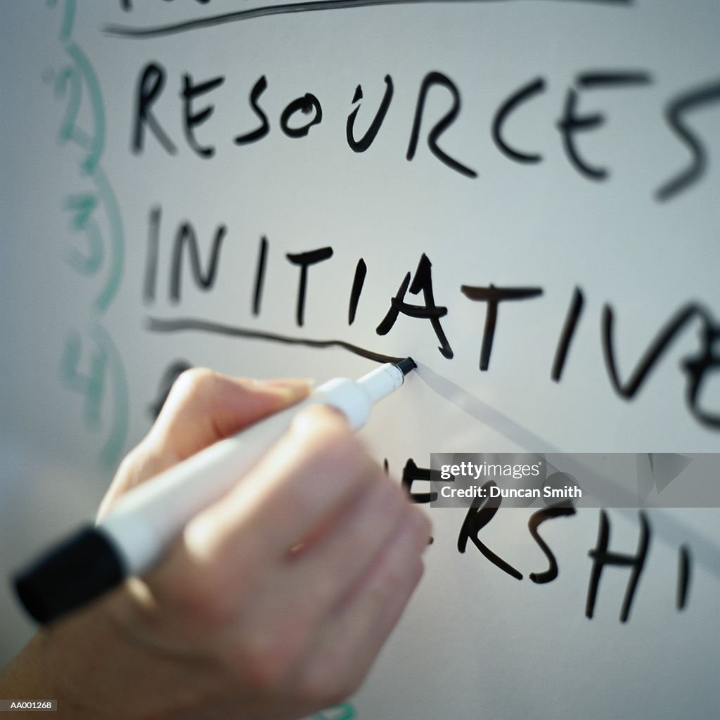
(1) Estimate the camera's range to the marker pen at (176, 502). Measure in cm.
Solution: 21.2
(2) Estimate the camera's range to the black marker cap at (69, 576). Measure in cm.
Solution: 19.2
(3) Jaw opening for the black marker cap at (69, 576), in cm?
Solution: 1.6
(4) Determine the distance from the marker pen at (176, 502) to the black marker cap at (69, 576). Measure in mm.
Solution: 33
